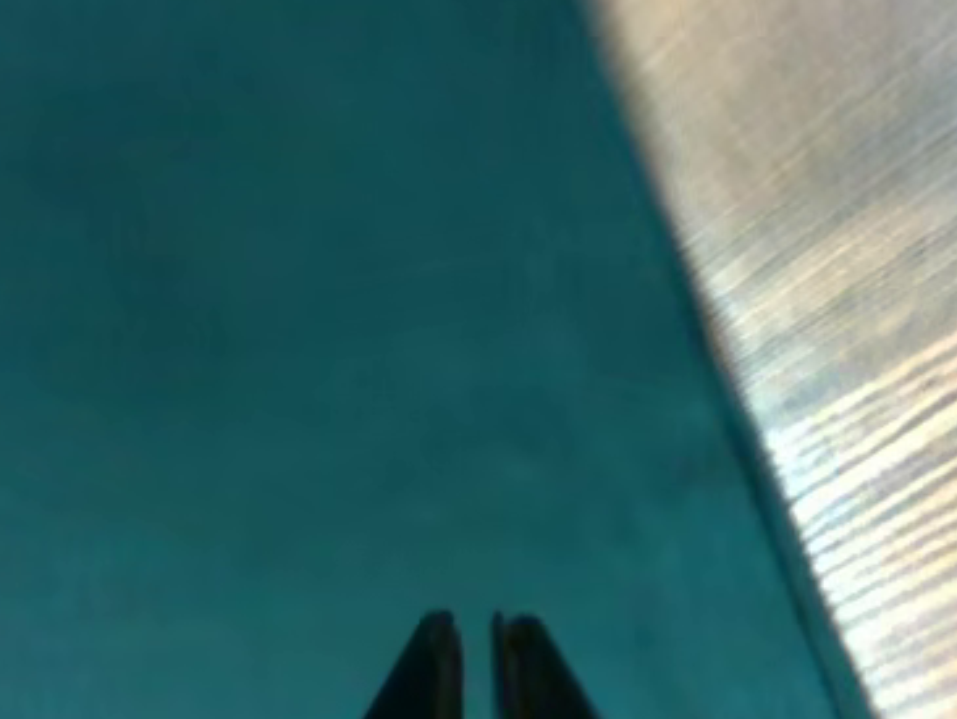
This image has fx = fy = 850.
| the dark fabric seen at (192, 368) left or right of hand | left |
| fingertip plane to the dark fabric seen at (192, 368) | 3 inches |
